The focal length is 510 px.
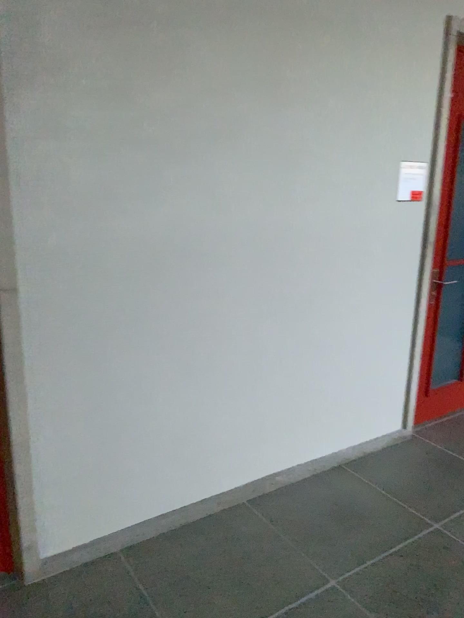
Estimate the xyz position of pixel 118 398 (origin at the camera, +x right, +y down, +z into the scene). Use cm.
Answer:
(-47, 40, 216)

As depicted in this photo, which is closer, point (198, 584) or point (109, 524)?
point (198, 584)

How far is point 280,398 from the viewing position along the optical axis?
2.69 m

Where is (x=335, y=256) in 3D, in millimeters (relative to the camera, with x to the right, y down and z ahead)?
(549, -243, 2689)

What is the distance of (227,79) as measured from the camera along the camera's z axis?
2.13 m

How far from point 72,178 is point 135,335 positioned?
26.5 inches

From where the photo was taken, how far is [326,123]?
2465 millimetres

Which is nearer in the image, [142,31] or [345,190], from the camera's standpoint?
[142,31]

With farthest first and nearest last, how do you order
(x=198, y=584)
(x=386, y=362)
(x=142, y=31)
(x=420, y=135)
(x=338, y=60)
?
(x=386, y=362) > (x=420, y=135) > (x=338, y=60) > (x=198, y=584) > (x=142, y=31)

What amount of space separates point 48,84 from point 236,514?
6.70ft

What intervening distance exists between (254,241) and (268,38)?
868 mm

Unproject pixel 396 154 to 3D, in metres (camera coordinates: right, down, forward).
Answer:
(0.90, -0.80, 2.78)

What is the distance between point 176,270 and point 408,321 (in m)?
1.65

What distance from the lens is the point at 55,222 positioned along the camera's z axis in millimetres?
1858

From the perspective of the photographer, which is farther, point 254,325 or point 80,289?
point 254,325

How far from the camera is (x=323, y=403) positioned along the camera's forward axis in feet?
9.45

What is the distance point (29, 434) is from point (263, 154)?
1.53 meters

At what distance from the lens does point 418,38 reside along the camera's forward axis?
8.80ft

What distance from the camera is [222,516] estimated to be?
8.15 ft

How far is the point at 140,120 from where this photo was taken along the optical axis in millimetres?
1959

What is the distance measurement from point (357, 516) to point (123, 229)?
1761 millimetres

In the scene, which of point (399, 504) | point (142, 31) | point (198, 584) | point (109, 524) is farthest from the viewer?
point (399, 504)

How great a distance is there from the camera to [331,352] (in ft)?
9.27
